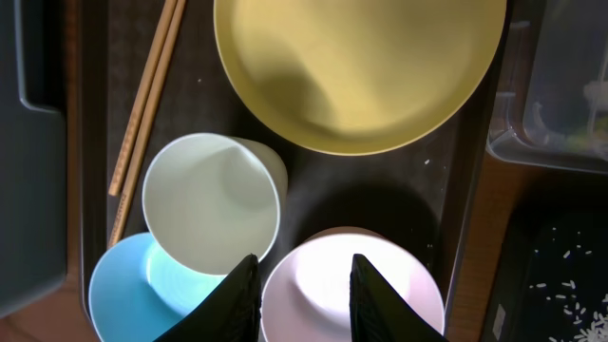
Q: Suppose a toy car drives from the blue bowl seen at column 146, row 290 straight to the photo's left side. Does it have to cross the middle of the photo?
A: no
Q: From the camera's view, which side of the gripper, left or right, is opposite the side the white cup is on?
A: right
